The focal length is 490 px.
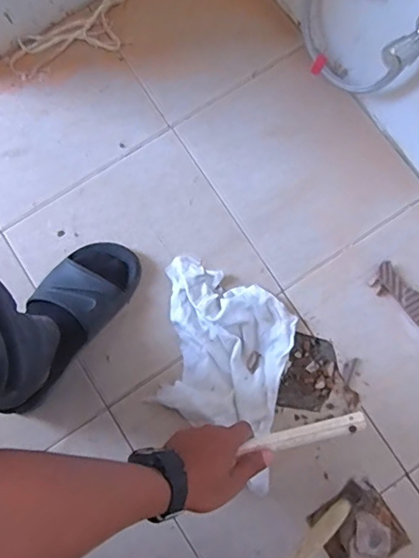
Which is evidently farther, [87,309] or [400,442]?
[400,442]

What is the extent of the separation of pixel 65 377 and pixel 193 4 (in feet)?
2.02

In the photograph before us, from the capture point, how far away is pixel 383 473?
2.280 feet

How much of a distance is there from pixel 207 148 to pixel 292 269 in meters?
0.22

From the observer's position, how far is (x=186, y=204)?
2.378 feet

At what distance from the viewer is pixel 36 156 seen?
0.73 meters

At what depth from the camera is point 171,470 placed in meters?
0.50

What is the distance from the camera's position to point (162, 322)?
700 millimetres

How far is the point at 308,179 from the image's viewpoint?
75.4cm

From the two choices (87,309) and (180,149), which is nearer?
(87,309)

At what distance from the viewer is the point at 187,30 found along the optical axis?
0.77m

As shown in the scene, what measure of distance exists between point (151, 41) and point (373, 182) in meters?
0.41

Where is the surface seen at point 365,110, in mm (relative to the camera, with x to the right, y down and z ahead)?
(237, -257, 741)

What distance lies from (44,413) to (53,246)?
0.23 meters

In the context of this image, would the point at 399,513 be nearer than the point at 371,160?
Yes

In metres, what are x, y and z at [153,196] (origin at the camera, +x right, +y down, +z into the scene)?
(-0.083, -0.124, 0.724)

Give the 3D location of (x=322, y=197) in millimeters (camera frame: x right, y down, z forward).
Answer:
(172, -126, 750)

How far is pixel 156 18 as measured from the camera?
2.517ft

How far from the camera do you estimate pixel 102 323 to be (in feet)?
2.29

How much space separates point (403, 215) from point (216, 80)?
1.161ft

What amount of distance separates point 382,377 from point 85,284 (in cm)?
44.1
